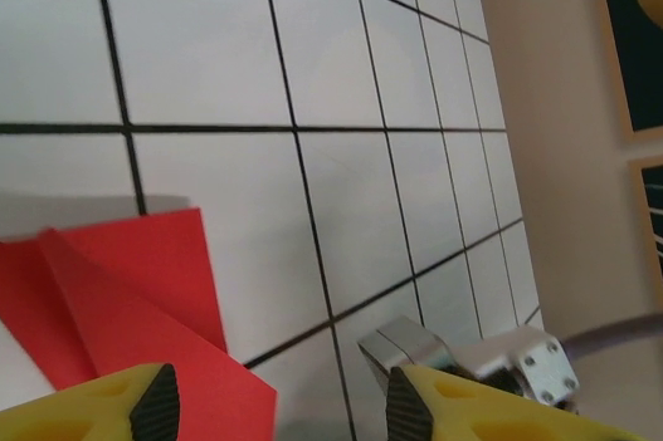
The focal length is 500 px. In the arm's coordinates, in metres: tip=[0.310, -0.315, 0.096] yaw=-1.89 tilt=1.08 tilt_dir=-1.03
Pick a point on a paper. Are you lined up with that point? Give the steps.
Paper: pixel (127, 304)
Spot straight below the gripper: (59, 370)
Gap right in the picture ≈ 0.017 m
Gap up in the picture ≈ 0.021 m
Picture right, in the arm's axes = (cos(yaw), sin(yaw)) = (cos(-1.89), sin(-1.89)) = (-0.314, -0.949)
Picture up, in the arm's axes = (-sin(yaw), cos(yaw)) = (0.949, -0.314)
Move = gap right * picture right + gap up * picture up = 0.017 * (-0.314, -0.949) + 0.021 * (0.949, -0.314) = (0.015, -0.023) m
New position = tip + move = (0.310, -0.315) + (0.015, -0.023) = (0.325, -0.338) m
Distance to move = sqrt(0.015^2 + (-0.023)^2) = 0.027 m
Lined up (within 0.02 m)? 0.027 >= 0.02, so no
